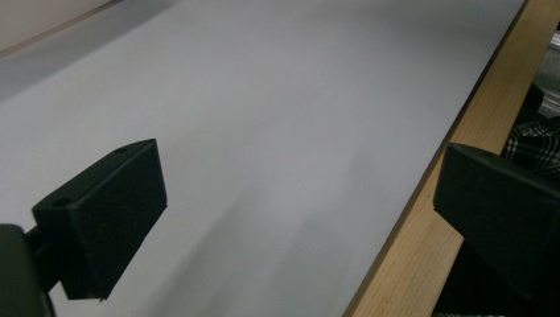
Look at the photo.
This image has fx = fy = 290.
Q: distance pixel (x=182, y=15) and pixel (x=280, y=182)
Use centimeters.
A: 15.5 centimetres.
Q: Is a plaid sleeve in the frame? Reply YES or NO.
A: YES.
Q: Check whether the distance from the camera to pixel (x=313, y=264) is below 5 centimetres. Reply YES or NO.
A: NO.
Q: Locate the pale grey mat with one point.
A: (x=278, y=119)
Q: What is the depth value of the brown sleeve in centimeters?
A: I can't spot any brown sleeve.
